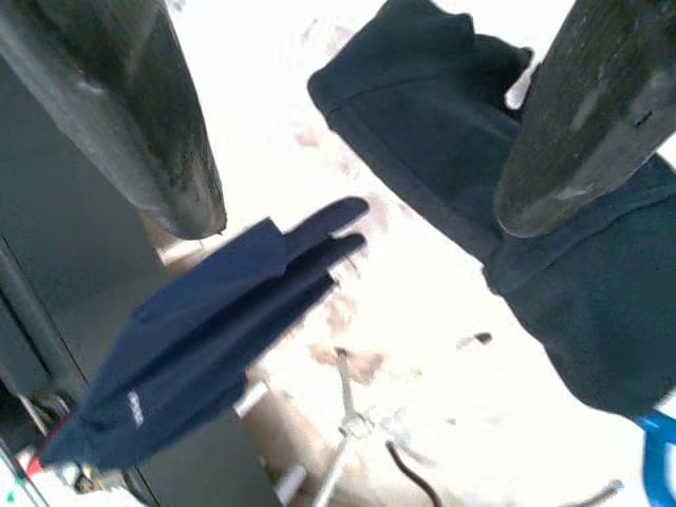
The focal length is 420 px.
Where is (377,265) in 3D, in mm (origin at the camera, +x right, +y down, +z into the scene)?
(97, 14, 1042)

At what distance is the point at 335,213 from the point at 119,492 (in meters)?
0.888

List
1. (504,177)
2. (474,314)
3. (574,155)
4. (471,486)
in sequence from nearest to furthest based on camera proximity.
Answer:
(574,155)
(504,177)
(474,314)
(471,486)

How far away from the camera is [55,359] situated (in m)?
0.946

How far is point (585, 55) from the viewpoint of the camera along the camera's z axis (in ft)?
0.218

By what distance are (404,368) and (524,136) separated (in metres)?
1.094

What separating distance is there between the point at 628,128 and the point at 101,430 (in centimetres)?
59.1

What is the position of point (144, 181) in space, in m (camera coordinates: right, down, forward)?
(-0.031, -0.012, 0.066)

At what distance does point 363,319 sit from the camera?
3.714 feet

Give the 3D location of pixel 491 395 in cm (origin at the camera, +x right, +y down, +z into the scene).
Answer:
(37.8, 33.5, 103.1)

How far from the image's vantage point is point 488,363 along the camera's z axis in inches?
39.39

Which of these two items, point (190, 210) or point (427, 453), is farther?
point (427, 453)

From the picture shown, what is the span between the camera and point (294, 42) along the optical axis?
931 mm

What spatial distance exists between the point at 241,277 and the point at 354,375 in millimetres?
793

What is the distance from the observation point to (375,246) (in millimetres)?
1025

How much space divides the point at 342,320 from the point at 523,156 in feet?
3.609

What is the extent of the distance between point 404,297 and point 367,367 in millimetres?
275

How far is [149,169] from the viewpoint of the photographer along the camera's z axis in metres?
0.064

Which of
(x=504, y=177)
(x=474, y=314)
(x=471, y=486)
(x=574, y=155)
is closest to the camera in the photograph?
(x=574, y=155)

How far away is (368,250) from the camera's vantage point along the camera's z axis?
1040 mm

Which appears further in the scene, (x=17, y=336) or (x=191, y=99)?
(x=17, y=336)

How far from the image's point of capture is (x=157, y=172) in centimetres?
6.6

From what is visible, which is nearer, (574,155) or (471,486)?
(574,155)
